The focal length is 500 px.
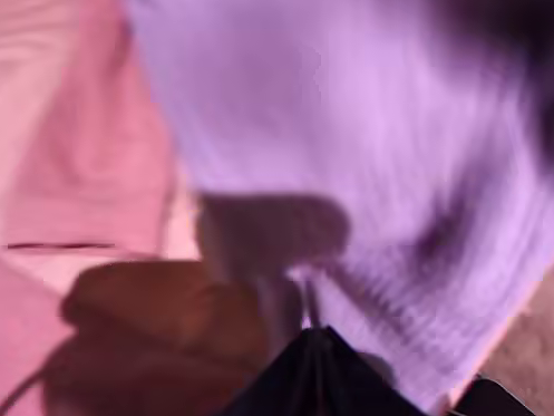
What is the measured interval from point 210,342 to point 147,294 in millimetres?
35

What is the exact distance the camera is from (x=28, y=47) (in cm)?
27.5

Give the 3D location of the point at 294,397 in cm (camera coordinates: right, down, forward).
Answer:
(0.3, 3.6, 9.3)

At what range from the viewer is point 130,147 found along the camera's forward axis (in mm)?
245

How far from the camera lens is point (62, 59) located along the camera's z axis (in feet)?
0.899

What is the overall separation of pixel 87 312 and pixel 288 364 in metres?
0.142

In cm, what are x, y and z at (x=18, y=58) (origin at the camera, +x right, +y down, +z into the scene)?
(-13.3, -7.7, 27.2)

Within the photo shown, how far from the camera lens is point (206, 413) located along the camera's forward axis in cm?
20.0

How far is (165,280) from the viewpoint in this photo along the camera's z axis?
230 mm

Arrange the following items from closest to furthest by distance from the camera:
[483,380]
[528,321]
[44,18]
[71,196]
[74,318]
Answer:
[74,318], [71,196], [44,18], [483,380], [528,321]

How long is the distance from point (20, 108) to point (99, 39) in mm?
52

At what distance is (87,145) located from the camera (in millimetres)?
253

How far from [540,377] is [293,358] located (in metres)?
1.052

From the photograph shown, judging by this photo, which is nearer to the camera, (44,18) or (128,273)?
(128,273)

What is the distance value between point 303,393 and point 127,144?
177mm

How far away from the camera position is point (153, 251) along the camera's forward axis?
235 mm

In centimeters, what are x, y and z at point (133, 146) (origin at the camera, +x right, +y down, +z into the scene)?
(-6.8, -2.9, 24.5)

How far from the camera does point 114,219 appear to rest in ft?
0.778

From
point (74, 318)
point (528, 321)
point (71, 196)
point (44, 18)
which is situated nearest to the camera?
point (74, 318)

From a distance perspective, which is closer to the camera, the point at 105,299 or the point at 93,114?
the point at 105,299

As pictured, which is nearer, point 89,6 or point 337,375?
point 337,375

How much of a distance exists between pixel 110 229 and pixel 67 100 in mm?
76

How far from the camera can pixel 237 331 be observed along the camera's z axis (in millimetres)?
223
